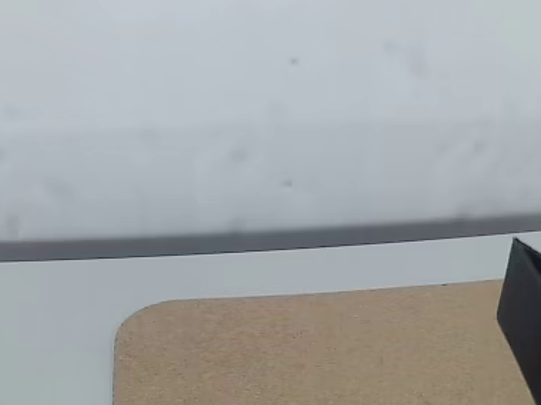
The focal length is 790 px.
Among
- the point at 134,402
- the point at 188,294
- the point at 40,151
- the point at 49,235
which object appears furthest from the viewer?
the point at 49,235

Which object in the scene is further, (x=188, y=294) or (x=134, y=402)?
(x=188, y=294)

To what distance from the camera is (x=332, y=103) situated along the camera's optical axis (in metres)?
0.801

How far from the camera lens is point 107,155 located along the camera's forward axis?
807 millimetres

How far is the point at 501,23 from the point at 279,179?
0.969 ft

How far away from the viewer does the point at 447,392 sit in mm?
449

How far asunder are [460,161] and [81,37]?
1.436 feet

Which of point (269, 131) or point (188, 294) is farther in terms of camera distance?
point (269, 131)

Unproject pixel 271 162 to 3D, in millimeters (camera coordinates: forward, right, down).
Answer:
(840, 1, -42)

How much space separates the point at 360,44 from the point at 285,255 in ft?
0.977

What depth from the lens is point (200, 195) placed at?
856mm

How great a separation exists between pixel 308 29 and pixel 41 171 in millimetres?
317

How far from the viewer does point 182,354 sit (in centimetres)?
46.8

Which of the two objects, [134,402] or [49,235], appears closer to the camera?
[134,402]

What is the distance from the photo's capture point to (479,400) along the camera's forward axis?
17.51 inches

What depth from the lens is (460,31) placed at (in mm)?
763

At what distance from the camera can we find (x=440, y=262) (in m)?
0.546

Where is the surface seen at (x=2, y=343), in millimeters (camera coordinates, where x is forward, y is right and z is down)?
(465, -168, 90)

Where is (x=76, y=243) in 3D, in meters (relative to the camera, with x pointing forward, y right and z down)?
(0.880, -0.222, 0.048)

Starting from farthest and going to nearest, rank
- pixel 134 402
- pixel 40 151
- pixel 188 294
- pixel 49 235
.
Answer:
pixel 49 235
pixel 40 151
pixel 188 294
pixel 134 402

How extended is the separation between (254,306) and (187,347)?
0.181ft

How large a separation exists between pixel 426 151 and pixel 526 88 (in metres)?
0.135

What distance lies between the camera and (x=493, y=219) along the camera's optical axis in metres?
0.935
